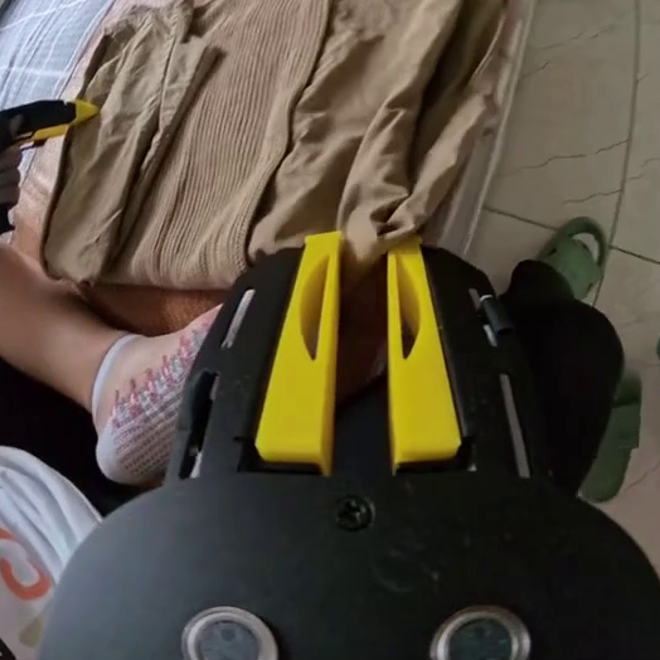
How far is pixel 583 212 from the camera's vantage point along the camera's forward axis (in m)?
0.552

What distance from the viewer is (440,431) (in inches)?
2.63

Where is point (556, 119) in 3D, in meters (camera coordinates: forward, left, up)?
(0.540, -0.470, 0.420)

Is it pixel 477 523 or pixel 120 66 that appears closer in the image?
pixel 477 523

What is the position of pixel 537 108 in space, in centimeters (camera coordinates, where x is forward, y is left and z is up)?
(55.3, -43.4, 44.8)

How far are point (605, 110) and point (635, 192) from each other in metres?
0.194

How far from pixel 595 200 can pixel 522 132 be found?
211 millimetres

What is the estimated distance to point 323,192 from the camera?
0.201 metres

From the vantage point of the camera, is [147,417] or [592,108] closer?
[147,417]

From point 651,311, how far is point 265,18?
80.8 cm

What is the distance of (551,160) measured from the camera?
0.561 m

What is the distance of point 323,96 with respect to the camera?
20.9cm

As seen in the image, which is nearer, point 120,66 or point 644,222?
point 120,66

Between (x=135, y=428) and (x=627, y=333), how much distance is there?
0.784 metres

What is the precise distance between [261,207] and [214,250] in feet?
0.153

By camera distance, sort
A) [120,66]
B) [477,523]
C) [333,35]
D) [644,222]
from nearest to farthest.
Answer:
[477,523] < [333,35] < [120,66] < [644,222]

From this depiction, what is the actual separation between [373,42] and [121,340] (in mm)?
311

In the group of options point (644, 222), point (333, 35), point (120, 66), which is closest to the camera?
point (333, 35)

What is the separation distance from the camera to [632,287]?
1.744 feet

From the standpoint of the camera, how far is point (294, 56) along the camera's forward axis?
22.0cm

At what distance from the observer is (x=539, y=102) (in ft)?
1.797

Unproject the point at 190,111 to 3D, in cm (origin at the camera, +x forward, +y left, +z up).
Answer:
(26.6, 13.4, 18.7)

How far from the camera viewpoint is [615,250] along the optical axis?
1.761ft
